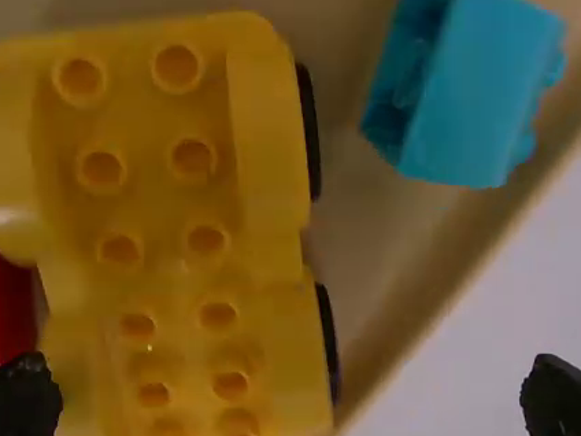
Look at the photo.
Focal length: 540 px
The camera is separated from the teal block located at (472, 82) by 0.09 m.
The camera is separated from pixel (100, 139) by 0.09 m.
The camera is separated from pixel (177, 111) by 0.09 m.
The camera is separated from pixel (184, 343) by 0.11 m.
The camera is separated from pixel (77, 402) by 0.10 m.
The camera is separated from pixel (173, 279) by 0.10 m.
